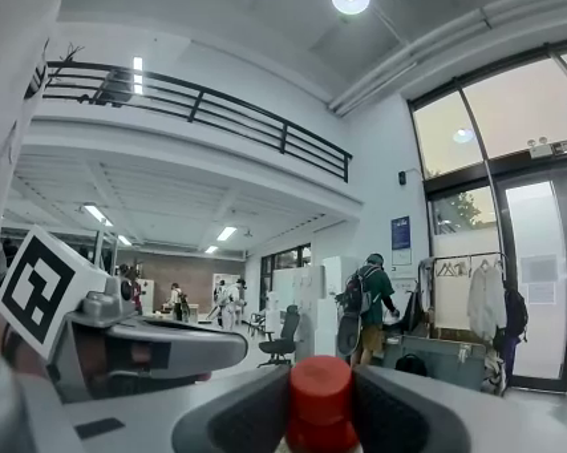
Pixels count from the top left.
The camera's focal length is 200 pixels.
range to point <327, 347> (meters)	2.59
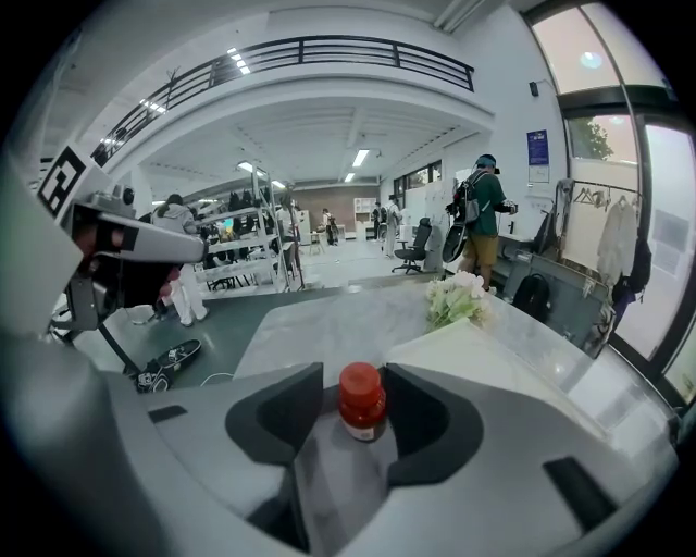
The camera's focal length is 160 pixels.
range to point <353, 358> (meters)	0.26
